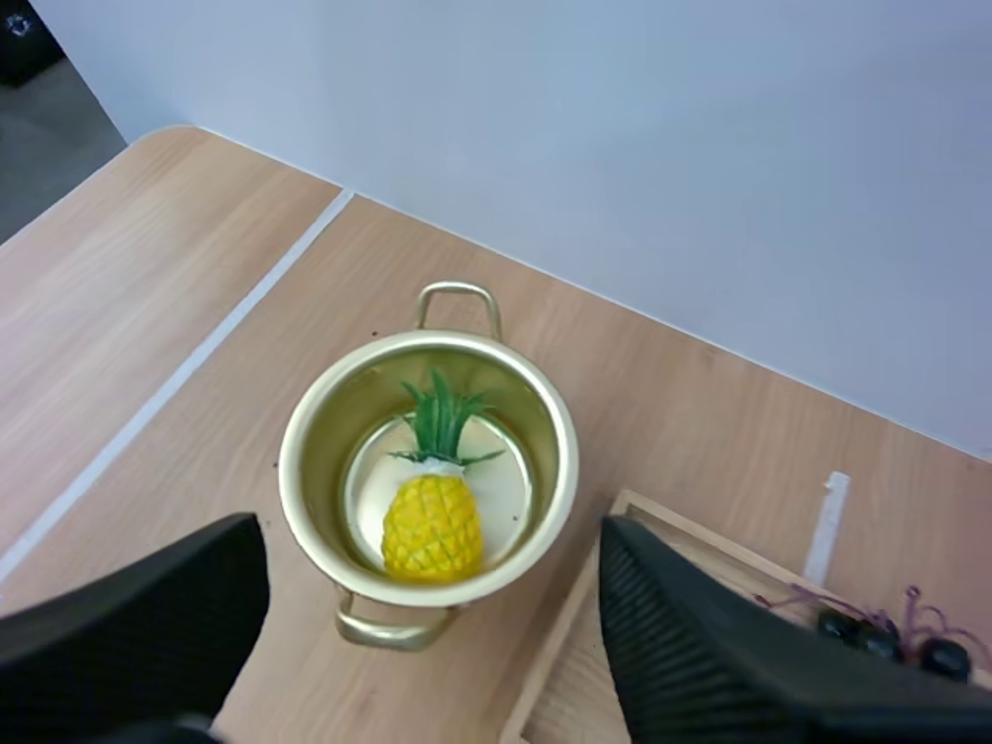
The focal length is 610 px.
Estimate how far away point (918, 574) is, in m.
0.376
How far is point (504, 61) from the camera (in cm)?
35.4
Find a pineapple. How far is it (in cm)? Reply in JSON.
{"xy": [431, 527], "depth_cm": 32.6}
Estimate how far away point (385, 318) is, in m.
0.471
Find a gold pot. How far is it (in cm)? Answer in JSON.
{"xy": [335, 489], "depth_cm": 38.2}
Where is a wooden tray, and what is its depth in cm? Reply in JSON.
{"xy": [566, 704], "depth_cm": 33.0}
